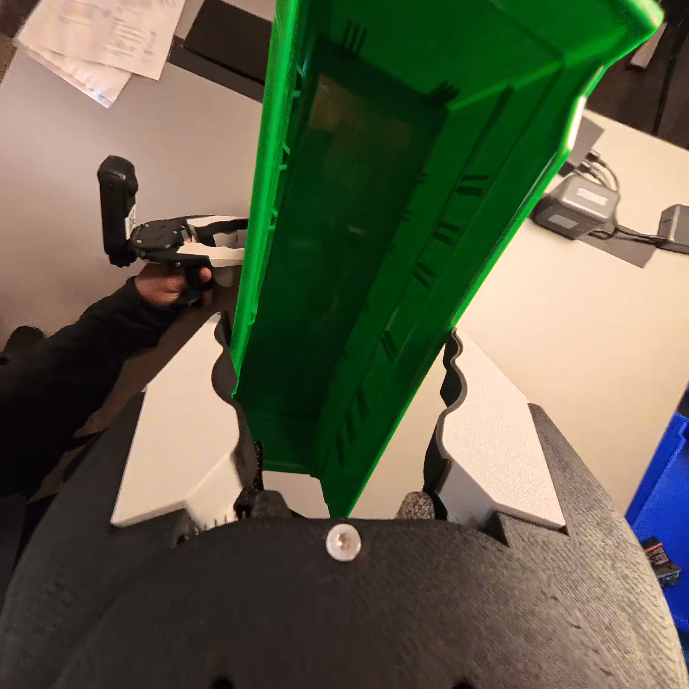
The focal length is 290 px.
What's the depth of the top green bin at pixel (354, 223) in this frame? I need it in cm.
19.9 cm
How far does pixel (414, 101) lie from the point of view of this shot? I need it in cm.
16.6 cm
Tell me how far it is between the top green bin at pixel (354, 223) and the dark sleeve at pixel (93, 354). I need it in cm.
43.6 cm
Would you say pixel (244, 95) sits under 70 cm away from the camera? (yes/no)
Yes
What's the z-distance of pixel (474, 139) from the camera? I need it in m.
0.145 m
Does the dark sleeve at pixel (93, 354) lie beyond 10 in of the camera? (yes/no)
Yes
